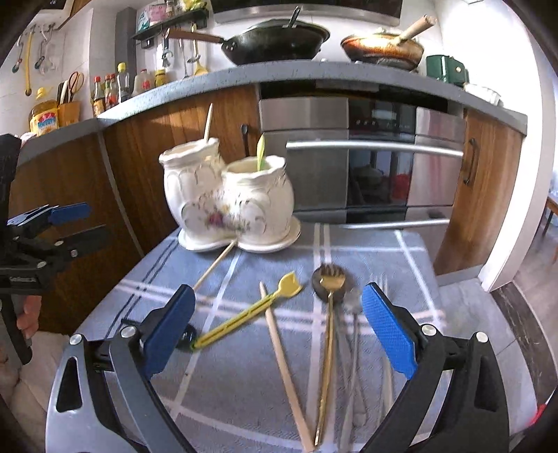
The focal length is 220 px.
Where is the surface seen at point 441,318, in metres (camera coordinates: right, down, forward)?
(0.178, 0.098, 0.165)

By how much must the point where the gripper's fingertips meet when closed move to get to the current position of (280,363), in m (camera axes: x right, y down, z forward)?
(0.002, 0.082, 0.032)

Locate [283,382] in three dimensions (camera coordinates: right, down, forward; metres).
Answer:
(0.005, 0.129, 0.146)

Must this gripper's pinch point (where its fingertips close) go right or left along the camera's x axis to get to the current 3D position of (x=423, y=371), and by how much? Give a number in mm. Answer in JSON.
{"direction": "right", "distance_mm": 45}

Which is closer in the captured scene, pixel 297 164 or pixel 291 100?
pixel 291 100

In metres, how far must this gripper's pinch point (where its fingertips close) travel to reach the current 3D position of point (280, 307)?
0.101

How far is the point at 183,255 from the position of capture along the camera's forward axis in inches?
12.04

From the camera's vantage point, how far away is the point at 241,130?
43.1cm

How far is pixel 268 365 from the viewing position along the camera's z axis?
161 mm

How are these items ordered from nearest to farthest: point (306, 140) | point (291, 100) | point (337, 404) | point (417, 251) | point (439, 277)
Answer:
point (337, 404) → point (417, 251) → point (291, 100) → point (306, 140) → point (439, 277)

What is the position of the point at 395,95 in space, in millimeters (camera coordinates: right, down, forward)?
(333, -372, 449)

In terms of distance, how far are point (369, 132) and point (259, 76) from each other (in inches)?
11.00

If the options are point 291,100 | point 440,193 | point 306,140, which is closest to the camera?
point 291,100

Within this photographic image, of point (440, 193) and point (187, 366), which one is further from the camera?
point (440, 193)

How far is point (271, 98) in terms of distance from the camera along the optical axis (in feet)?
1.370

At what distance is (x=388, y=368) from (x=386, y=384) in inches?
0.64

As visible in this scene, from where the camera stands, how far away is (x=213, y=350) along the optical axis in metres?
0.176

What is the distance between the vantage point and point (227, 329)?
0.629 ft

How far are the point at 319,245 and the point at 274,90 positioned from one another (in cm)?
36.6

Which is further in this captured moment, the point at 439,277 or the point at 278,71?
the point at 439,277

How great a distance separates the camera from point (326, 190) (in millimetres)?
520

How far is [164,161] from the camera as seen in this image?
0.746 feet

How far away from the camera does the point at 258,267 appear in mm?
276

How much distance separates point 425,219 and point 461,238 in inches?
9.73

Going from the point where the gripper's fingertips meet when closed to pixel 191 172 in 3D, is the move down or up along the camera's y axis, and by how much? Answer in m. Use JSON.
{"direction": "up", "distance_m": 0.103}

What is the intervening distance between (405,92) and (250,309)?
0.656m

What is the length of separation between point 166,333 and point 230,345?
129mm
